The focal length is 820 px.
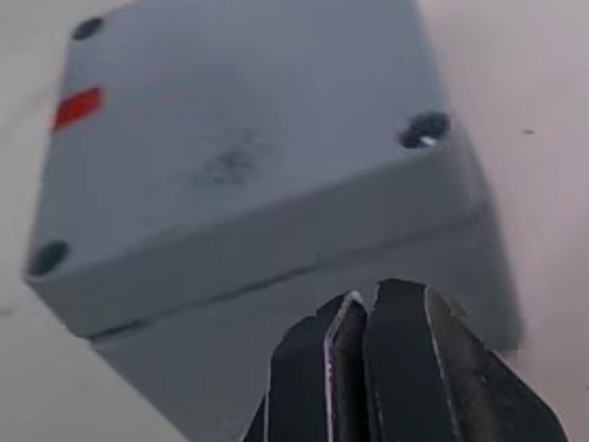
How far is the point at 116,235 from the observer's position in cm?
12.7

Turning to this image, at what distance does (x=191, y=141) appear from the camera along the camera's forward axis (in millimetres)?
135

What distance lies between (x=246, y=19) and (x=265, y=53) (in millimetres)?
13

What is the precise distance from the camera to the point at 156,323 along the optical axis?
13.5 centimetres

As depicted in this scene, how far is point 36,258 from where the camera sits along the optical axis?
131 millimetres

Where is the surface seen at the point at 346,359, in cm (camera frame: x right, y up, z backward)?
(0.5, -1.3, -7.9)

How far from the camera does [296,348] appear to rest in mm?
90

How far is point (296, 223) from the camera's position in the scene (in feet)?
0.396

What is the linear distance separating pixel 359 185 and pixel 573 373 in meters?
0.062

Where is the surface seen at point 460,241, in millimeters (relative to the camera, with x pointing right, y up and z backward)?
(26, -3, -129)

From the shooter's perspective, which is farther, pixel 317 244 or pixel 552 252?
pixel 552 252

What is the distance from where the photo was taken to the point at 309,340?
3.57 inches

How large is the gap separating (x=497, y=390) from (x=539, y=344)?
8.7 cm

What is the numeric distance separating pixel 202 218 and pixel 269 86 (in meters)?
0.028

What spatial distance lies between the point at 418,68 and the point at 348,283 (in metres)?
0.035

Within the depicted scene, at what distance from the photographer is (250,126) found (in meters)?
0.131

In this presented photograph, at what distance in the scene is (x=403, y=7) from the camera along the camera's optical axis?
0.139m

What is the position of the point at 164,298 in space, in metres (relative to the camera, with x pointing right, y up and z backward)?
(-0.020, -0.012, -0.131)
